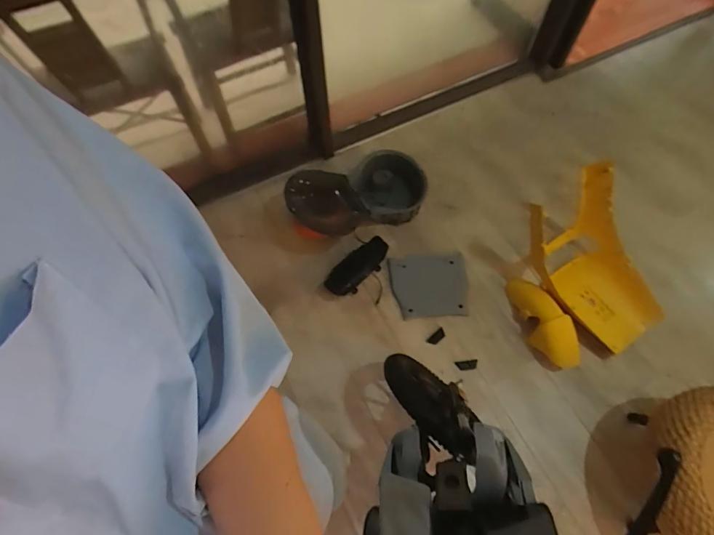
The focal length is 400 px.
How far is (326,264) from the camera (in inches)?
59.20

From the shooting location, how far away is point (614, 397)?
1322 mm

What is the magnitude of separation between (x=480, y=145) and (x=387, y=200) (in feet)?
1.493

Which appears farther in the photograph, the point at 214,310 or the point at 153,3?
the point at 153,3

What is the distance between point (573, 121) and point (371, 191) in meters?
0.840

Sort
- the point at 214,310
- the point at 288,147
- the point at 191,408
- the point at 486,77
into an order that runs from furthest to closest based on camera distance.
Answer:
1. the point at 486,77
2. the point at 288,147
3. the point at 214,310
4. the point at 191,408

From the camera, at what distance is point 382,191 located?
1.671m

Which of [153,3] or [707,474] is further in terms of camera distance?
[153,3]

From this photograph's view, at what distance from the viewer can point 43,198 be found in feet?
0.726

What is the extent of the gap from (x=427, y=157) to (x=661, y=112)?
92.7 centimetres

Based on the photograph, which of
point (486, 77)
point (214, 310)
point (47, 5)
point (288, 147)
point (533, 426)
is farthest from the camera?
point (486, 77)

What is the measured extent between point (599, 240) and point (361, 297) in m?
0.848

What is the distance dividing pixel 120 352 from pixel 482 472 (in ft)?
2.559

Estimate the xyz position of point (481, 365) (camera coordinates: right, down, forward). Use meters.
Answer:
(0.426, 0.334, 1.382)

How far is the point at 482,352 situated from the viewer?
1393 mm

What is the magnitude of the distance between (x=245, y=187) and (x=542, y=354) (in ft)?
4.080

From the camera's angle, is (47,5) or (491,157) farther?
(491,157)

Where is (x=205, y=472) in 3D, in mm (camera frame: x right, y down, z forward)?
(-110, 148, 293)

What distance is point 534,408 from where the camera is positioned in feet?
4.345

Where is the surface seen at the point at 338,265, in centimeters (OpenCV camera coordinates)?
(-6.8, -0.7, 148.8)

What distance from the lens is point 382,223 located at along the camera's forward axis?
1.564 meters

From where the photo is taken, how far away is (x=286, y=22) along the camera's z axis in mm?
1450

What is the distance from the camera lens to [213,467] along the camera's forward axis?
29.2cm
